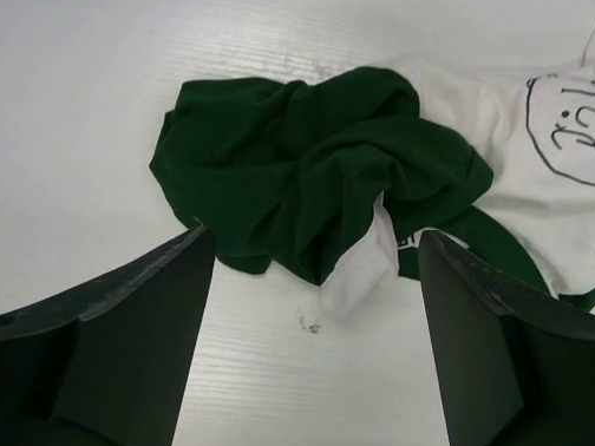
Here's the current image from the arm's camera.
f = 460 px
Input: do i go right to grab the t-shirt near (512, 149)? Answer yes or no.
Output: yes
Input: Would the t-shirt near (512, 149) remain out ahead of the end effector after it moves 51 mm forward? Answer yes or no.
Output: yes
